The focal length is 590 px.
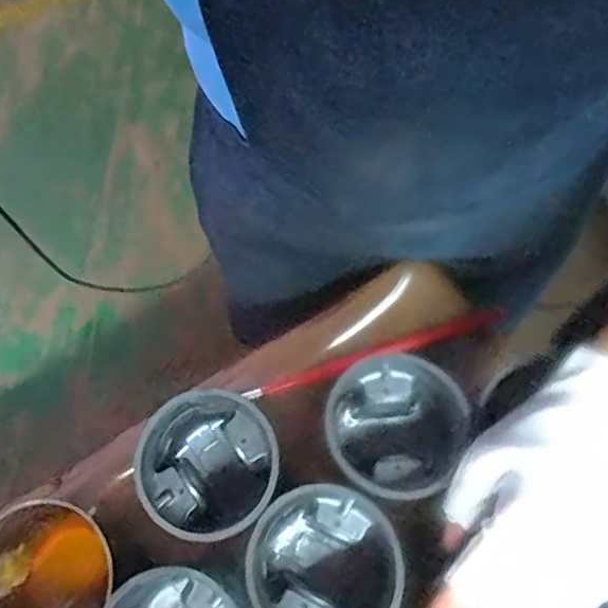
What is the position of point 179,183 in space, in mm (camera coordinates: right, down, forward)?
(-333, -322, 1542)

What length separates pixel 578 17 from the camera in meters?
0.22

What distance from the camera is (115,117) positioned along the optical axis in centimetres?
176.7

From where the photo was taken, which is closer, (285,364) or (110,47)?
(285,364)

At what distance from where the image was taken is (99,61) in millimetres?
1787

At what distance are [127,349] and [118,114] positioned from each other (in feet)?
2.54

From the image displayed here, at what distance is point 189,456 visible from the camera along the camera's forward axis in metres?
0.44

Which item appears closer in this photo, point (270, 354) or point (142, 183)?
point (270, 354)

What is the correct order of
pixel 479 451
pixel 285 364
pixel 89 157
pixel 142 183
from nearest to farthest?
pixel 479 451, pixel 285 364, pixel 142 183, pixel 89 157

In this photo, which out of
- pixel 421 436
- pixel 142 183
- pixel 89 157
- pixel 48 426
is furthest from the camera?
pixel 89 157

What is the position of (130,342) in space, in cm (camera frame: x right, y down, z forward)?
(-41.9, 9.2, 141.3)

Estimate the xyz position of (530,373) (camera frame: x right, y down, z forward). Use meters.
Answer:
(0.143, 0.043, 0.386)

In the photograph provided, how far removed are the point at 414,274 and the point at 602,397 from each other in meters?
0.20

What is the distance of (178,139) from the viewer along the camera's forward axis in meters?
1.61

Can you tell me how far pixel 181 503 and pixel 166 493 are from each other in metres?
0.01

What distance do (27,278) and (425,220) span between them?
4.124 feet

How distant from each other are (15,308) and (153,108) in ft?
2.35

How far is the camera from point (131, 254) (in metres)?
1.46

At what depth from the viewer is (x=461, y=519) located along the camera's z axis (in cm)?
34.3

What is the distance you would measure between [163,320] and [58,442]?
0.36 metres

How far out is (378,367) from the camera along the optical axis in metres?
0.40

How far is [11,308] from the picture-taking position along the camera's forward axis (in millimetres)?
1401
